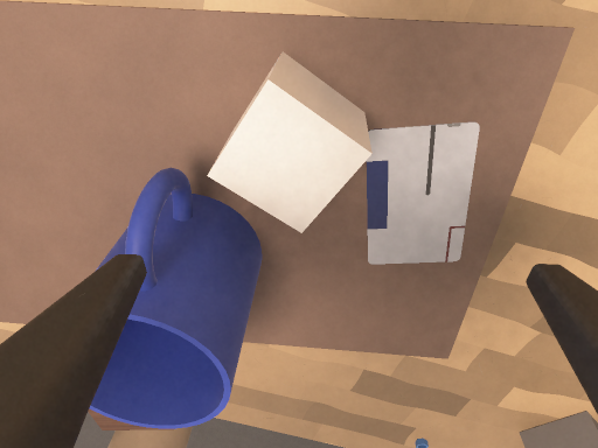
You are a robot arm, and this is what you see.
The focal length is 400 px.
sensor-to-spot at pixel [32, 162] distance - 22 cm
sensor-to-nut near [422, 443] distance - 35 cm
sensor-to-mug near [182, 302] distance - 17 cm
sensor-to-block near [293, 146] distance - 16 cm
sensor-to-card near [419, 191] distance - 22 cm
sensor-to-spot at pixel [249, 223] distance - 24 cm
